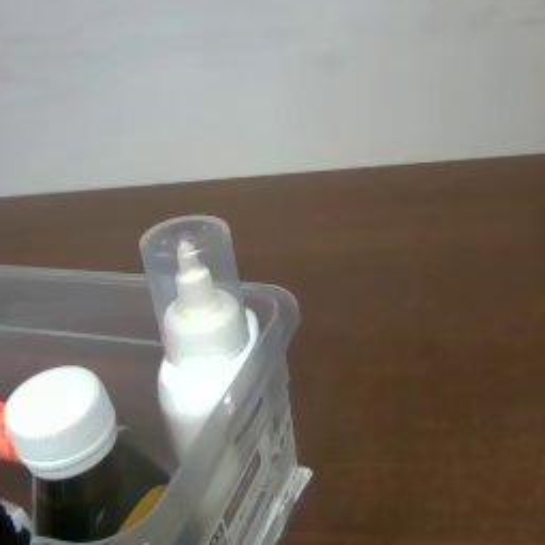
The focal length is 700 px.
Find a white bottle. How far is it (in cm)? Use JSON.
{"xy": [208, 325], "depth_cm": 22.6}
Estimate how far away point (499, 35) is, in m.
0.559
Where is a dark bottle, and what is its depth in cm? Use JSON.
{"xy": [95, 475], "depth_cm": 20.6}
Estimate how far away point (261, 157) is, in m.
0.633
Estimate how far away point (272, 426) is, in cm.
26.7
